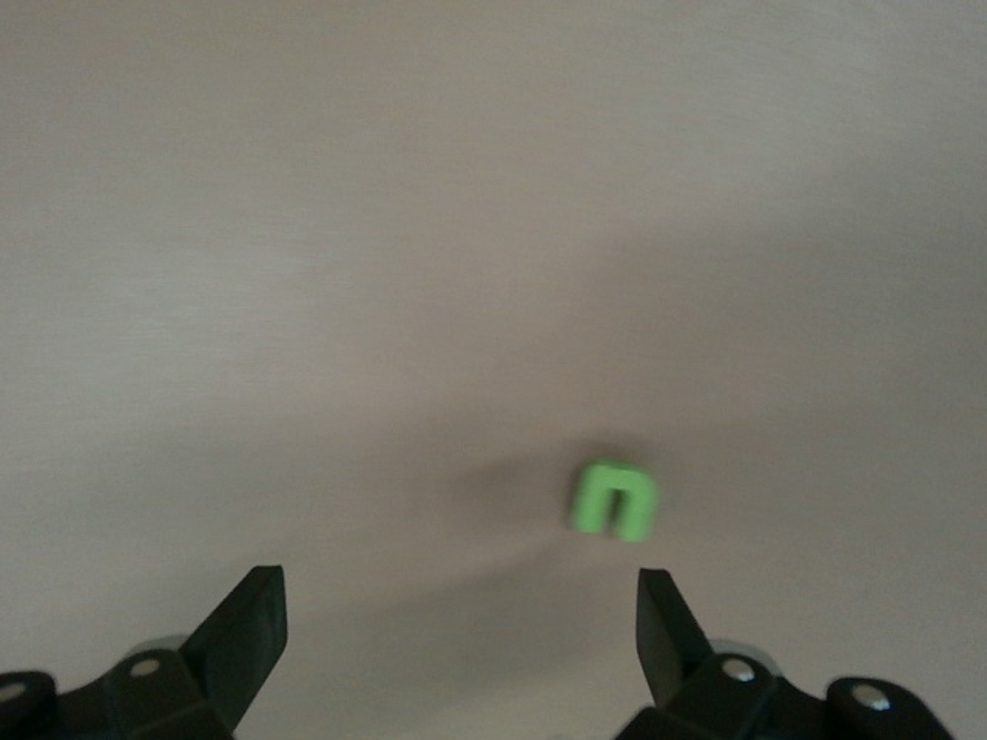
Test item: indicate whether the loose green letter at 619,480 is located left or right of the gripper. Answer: right
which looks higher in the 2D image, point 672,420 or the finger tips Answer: point 672,420
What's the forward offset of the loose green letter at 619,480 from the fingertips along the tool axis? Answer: approximately 3.1 centimeters
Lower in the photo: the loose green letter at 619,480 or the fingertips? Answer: the fingertips
